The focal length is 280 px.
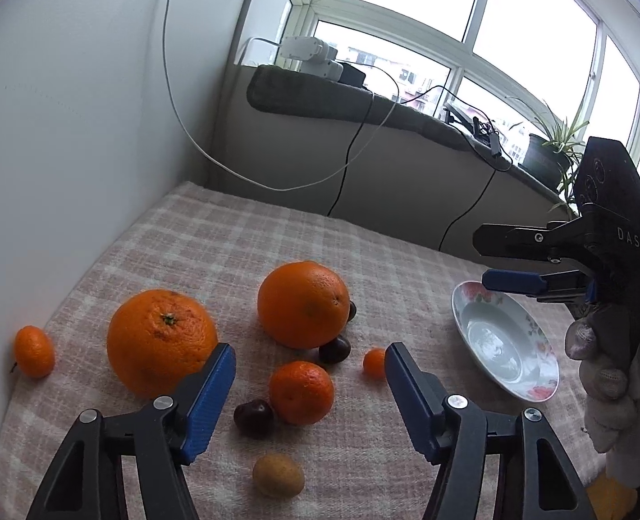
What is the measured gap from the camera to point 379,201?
1.656 feet

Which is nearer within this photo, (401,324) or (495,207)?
(401,324)

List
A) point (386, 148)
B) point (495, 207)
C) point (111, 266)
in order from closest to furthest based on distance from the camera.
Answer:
point (111, 266) → point (386, 148) → point (495, 207)

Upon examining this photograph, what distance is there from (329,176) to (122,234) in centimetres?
35.1

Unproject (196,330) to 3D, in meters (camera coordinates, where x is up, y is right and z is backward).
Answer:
(-0.039, -0.070, -0.143)

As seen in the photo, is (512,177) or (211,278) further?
(512,177)

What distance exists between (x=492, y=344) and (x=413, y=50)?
1.221 meters

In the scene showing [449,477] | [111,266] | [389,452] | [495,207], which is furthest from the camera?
[495,207]

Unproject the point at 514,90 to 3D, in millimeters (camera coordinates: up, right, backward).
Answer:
(838, 950, -909)

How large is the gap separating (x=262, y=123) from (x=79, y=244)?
36.9cm

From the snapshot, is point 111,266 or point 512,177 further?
point 512,177

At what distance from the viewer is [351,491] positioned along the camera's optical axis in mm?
125

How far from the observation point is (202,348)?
0.139 meters

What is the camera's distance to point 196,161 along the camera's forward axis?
423 millimetres

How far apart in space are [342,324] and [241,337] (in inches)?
3.10

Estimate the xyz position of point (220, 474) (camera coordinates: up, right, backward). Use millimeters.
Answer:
(-121, -56, -114)

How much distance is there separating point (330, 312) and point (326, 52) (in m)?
0.449

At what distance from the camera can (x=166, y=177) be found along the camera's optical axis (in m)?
0.328

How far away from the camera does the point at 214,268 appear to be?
252 millimetres

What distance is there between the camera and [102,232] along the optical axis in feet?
0.693

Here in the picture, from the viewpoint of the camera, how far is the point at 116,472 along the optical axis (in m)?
0.046

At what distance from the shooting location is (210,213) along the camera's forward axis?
325 mm

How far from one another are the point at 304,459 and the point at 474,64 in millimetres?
1449
